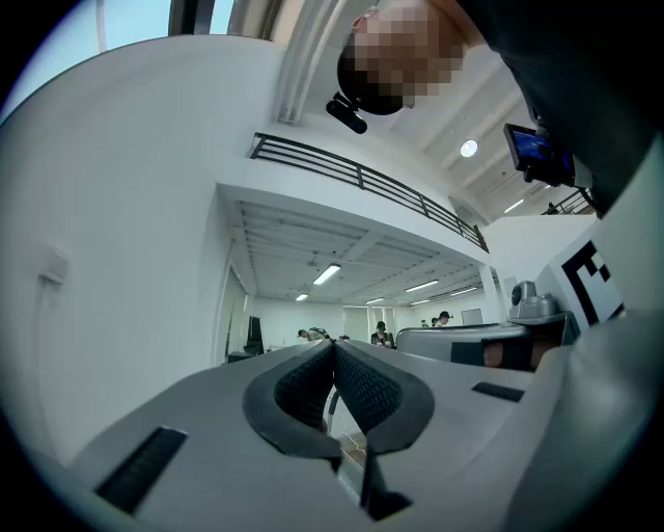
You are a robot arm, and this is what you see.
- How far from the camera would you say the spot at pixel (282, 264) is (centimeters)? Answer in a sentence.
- The spot at pixel (282, 264) has a depth from the camera of 348.9 cm.
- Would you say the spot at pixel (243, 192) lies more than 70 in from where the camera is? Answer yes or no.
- No
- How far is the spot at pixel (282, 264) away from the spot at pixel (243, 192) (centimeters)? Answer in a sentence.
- The straight-line distance between the spot at pixel (282, 264) and the spot at pixel (243, 192) is 230.9 cm.
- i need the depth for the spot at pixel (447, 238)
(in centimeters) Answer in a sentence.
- The spot at pixel (447, 238) has a depth from the camera of 240.1 cm.
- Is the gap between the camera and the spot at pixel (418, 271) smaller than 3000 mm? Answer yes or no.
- No
